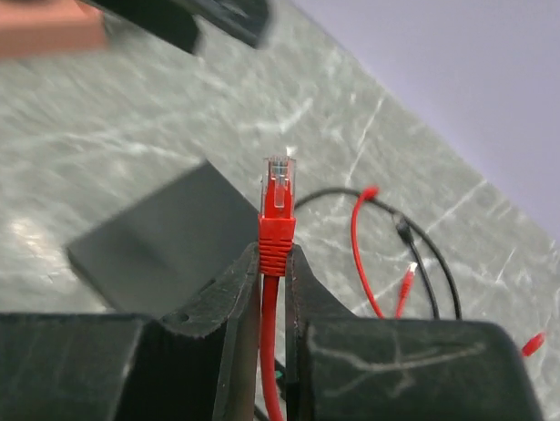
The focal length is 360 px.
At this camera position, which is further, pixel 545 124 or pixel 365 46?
pixel 365 46

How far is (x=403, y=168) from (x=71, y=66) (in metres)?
0.46

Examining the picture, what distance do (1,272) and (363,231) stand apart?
0.37 metres

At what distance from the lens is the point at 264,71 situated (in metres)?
0.54

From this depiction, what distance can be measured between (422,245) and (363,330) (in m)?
0.49

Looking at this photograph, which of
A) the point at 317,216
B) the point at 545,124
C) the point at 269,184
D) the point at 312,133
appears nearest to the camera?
the point at 269,184

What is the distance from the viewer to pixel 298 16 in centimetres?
65.5

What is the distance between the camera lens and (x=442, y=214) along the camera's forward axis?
0.54 metres

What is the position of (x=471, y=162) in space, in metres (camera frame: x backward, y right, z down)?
(-0.645, 0.349, -0.087)

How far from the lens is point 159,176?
378 mm

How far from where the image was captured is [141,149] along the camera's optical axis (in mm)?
385

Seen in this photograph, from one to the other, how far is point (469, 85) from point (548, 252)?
0.32m

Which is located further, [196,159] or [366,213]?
[366,213]

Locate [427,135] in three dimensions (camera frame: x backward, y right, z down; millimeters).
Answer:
(-630, 262, -134)

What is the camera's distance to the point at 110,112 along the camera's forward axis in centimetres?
39.3

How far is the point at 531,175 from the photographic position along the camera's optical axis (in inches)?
23.60

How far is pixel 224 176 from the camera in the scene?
410mm

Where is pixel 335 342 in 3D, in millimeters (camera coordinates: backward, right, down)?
(-34, 5, 12)

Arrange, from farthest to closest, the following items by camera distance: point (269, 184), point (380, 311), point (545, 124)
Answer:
point (545, 124) > point (380, 311) > point (269, 184)

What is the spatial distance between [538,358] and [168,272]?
0.49 meters

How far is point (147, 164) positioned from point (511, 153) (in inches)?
22.86

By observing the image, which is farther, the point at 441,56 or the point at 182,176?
the point at 441,56

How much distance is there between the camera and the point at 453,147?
646 mm
